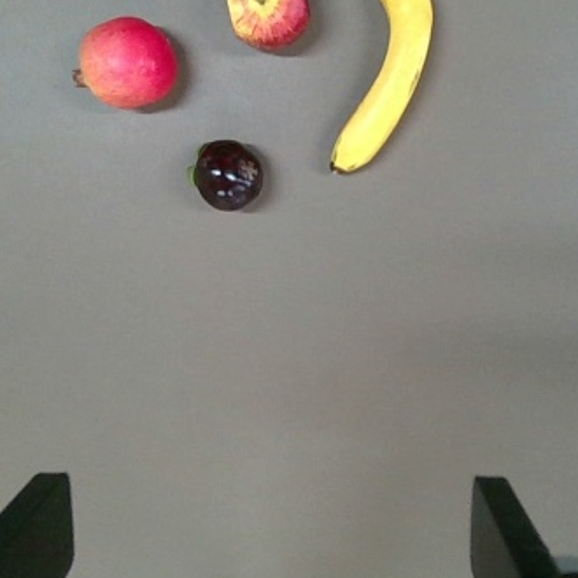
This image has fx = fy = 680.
<question>please estimate depth for the streaked red apple seen at (267, 0)
[cm] Number only.</question>
<answer>53.6</answer>
<question>how wide the plain pinkish-red round fruit is in cm? Number only.</question>
<answer>8.0</answer>
<question>Now find how far the streaked red apple seen at (267, 0) is from the plain pinkish-red round fruit seen at (126, 58). [cm] Number only.</question>
<answer>12.2</answer>
<question>What distance is the plain pinkish-red round fruit from the camera at in cm? Number only.</question>
<answer>54.6</answer>
